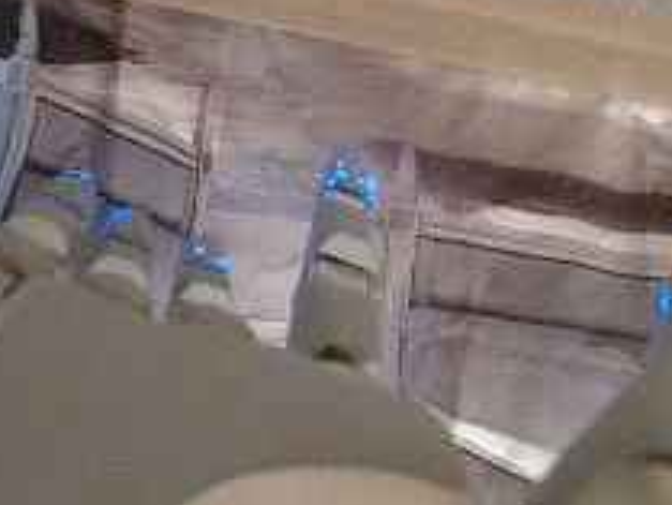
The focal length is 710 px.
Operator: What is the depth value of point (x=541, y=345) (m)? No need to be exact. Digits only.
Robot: 0.59
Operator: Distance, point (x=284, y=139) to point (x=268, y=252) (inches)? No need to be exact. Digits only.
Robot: 4
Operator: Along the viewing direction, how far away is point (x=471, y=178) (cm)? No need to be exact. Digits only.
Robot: 59
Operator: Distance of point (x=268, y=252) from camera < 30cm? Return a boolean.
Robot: False
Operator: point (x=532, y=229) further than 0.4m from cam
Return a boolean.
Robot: True
